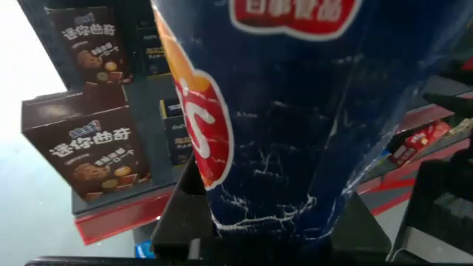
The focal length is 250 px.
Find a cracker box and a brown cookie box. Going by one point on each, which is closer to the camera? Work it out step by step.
Cracker box: at (87, 30), depth ≈ 37.8 cm
Brown cookie box: at (79, 130), depth ≈ 24.5 cm
Comparison: 24.5 < 37.8
Closer to the camera: brown cookie box
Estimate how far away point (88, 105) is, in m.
0.24
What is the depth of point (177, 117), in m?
0.31
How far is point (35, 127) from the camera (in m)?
0.22
